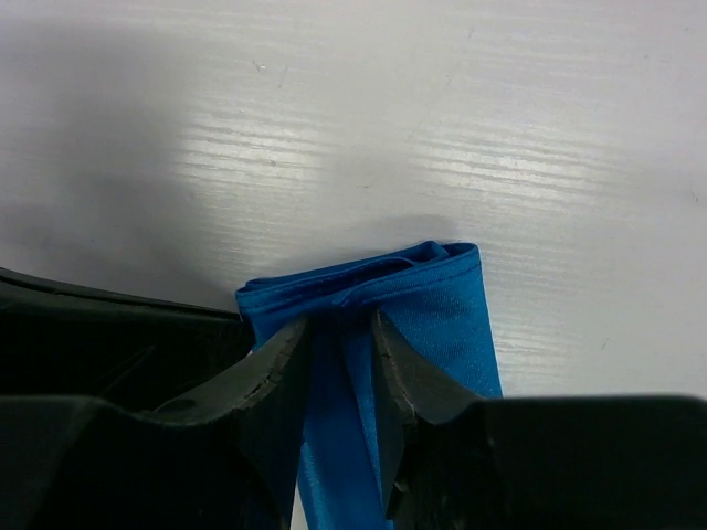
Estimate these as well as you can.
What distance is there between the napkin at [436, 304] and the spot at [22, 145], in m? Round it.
0.16 m
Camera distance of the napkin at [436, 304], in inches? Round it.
6 in
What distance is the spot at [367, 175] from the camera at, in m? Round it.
0.17 m
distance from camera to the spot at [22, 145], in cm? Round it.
16 cm
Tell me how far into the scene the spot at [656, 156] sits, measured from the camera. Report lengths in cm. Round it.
17 cm
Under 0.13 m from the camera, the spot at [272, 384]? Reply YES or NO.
YES
